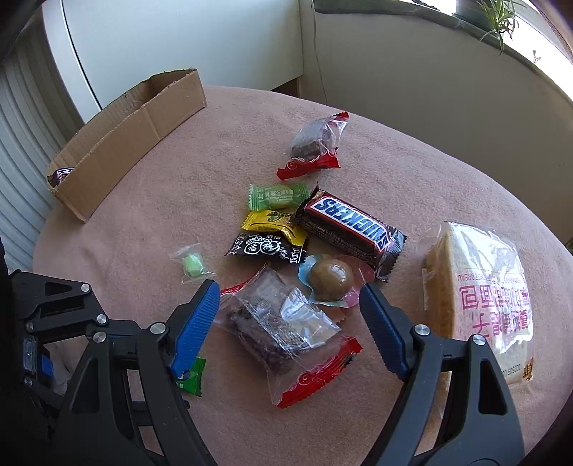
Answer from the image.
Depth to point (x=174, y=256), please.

0.149m.

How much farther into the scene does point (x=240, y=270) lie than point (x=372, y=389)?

0.050m.

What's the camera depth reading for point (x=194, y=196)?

0.182m.

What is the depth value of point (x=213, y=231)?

0.161m.

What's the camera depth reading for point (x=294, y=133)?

0.217m.

